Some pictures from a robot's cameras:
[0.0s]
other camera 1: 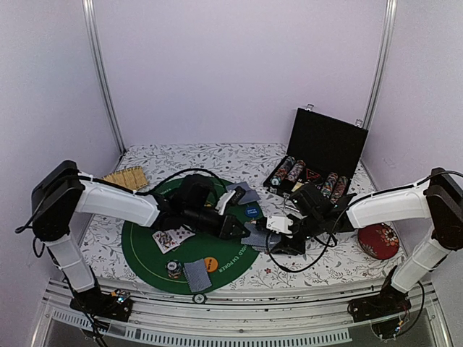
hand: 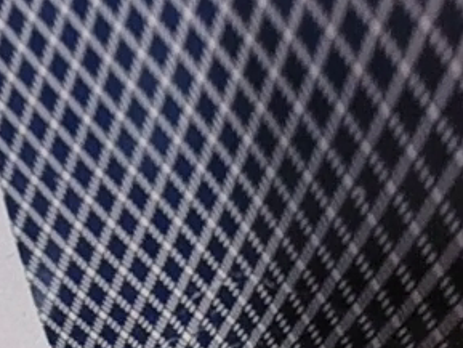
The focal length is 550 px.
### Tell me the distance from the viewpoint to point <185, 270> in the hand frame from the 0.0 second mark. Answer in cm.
About 7.0cm.

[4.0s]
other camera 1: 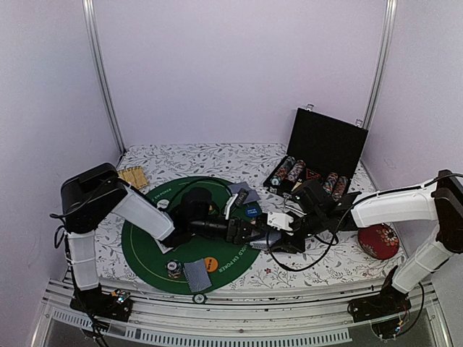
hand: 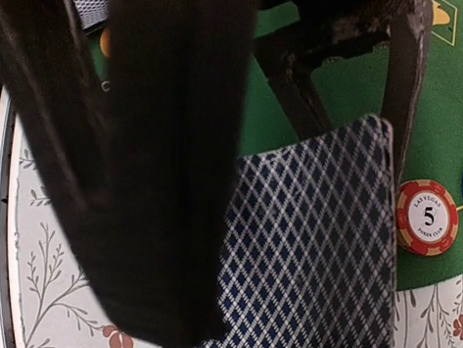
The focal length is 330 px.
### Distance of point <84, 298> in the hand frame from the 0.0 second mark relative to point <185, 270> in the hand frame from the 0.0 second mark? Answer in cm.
About 2.0cm.

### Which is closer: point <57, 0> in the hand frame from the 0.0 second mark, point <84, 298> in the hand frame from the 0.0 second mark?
Point <57, 0> in the hand frame from the 0.0 second mark.

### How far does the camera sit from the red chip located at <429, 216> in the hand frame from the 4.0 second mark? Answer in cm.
About 14.7cm.

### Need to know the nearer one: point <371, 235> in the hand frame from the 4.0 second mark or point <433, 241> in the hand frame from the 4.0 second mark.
Point <371, 235> in the hand frame from the 4.0 second mark.

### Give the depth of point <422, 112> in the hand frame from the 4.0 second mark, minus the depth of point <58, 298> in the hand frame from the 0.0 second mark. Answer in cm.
10.0cm.

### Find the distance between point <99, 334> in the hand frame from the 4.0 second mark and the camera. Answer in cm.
About 14.1cm.

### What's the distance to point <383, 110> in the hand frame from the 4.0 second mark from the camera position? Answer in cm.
About 9.1cm.

